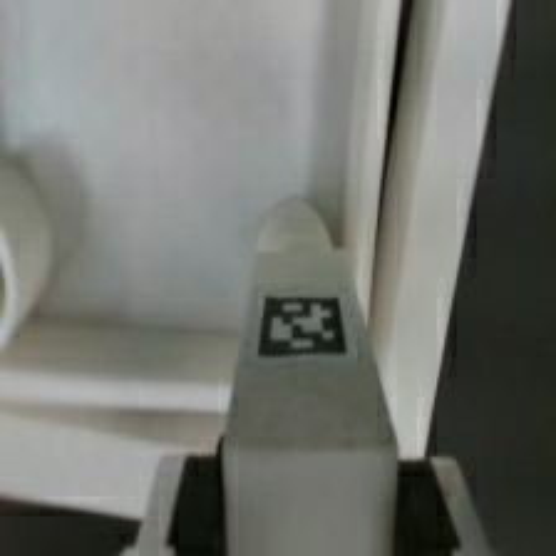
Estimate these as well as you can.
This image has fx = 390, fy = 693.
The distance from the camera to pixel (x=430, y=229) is 134 mm.
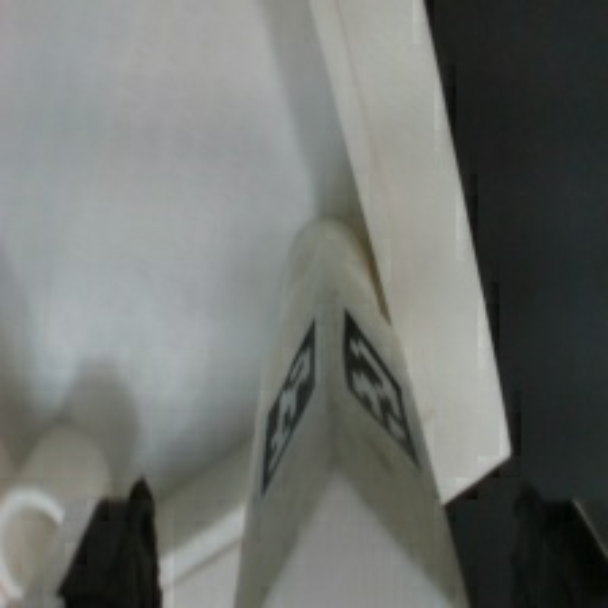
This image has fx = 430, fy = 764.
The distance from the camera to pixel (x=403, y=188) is 124 mm.
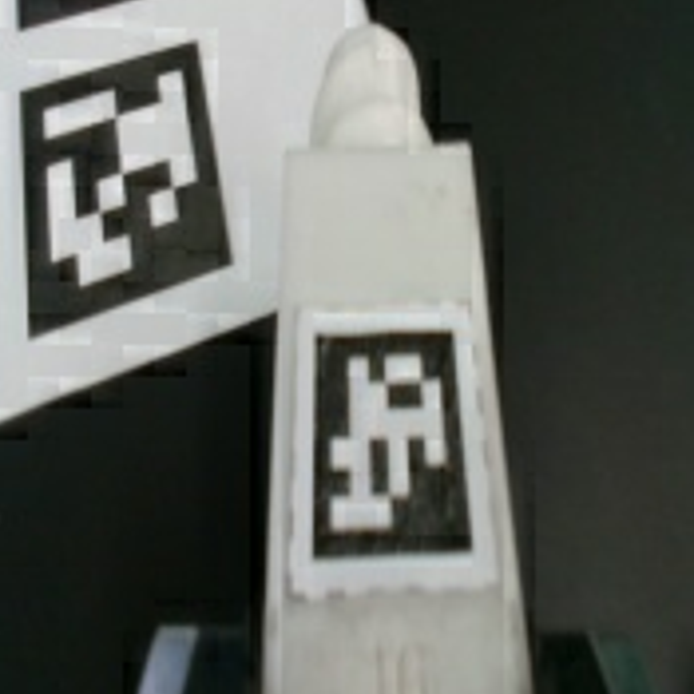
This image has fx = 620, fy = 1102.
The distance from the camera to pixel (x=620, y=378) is 154 mm.
